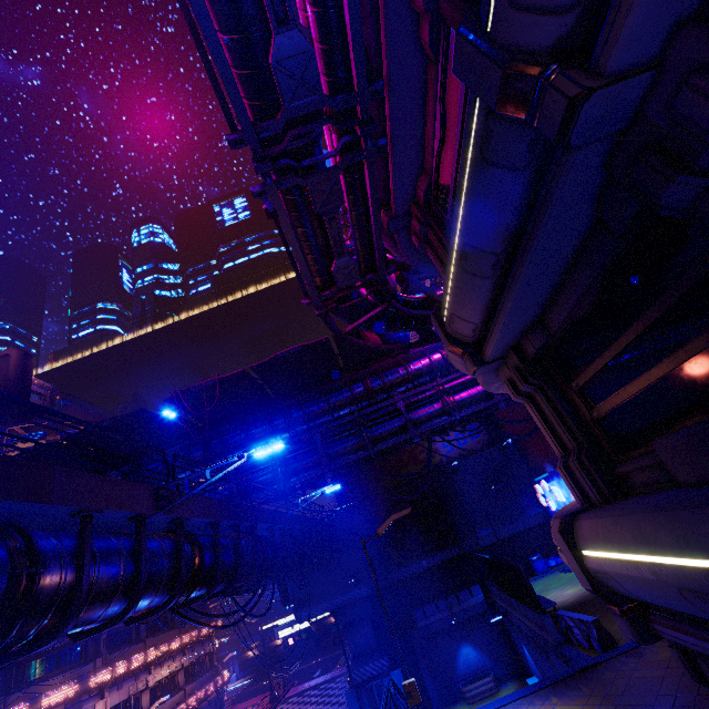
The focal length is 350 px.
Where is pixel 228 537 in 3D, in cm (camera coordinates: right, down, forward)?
(-436, 636, 1230)

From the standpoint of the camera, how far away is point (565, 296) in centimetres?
538

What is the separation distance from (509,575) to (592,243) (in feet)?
60.8

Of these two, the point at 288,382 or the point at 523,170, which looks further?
the point at 288,382

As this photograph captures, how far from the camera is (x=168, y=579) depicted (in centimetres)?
853

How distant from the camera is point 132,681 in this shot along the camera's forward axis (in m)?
27.3

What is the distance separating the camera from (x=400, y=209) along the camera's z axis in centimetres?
931

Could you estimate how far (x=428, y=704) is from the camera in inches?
939

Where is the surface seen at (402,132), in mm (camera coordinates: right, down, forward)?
(1029, -4741, 7566)

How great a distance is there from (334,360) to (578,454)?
573 inches

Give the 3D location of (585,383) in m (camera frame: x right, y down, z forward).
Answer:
(3.88, 0.49, 5.95)

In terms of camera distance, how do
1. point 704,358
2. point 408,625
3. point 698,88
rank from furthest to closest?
point 408,625, point 704,358, point 698,88

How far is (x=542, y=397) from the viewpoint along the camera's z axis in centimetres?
661

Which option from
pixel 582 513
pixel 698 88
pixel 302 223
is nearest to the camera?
pixel 698 88

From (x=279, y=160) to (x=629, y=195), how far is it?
6.27 m

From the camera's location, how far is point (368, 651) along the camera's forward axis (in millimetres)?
24984

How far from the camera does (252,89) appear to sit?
6.30 m

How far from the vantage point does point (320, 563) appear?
76.7ft

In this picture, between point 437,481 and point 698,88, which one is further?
point 437,481

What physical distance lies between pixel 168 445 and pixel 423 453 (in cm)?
2070

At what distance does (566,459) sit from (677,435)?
2691 mm

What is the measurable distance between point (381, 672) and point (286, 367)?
22.3 m

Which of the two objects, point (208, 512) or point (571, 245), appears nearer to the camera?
point (571, 245)
